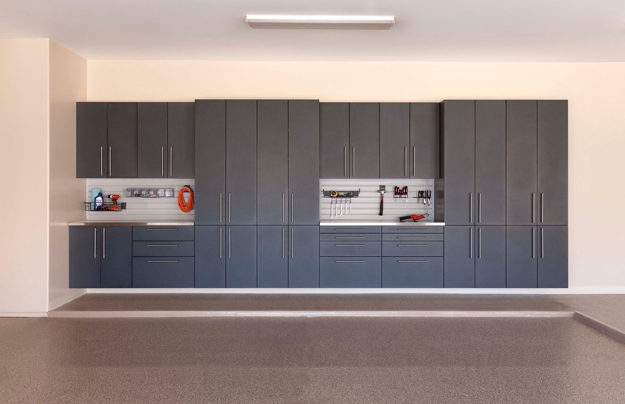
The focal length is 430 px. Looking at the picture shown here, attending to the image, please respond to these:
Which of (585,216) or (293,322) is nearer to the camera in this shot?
(293,322)

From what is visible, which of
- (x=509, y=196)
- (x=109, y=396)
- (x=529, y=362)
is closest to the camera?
(x=109, y=396)

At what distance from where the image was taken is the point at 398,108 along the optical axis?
19.1ft

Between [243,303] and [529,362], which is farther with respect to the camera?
[243,303]

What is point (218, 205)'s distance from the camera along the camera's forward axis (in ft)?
18.7

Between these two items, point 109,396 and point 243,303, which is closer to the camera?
point 109,396

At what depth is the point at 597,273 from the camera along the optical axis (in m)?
6.05

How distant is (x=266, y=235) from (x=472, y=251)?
273 centimetres

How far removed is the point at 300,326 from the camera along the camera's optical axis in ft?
15.4

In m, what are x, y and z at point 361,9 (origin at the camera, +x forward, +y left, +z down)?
(4.39, -0.50, -1.96)

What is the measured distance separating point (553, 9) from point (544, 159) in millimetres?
2057

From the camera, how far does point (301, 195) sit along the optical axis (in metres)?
5.70

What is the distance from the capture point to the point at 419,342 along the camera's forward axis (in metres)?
4.18

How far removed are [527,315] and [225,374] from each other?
3.61 m

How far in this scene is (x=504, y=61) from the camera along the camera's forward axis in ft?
20.0

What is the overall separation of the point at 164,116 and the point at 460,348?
4.56m

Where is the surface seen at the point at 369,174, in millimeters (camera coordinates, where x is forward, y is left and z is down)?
(5816, -761, -375)

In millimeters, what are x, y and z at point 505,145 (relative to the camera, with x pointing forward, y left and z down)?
(5711, -2559, -747)

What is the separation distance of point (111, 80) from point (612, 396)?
664 cm

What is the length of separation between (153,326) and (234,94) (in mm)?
3283

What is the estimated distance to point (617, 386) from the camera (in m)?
3.27

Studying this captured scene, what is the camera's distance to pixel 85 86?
20.0ft

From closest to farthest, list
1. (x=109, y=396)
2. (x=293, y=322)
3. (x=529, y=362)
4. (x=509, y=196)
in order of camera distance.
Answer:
1. (x=109, y=396)
2. (x=529, y=362)
3. (x=293, y=322)
4. (x=509, y=196)
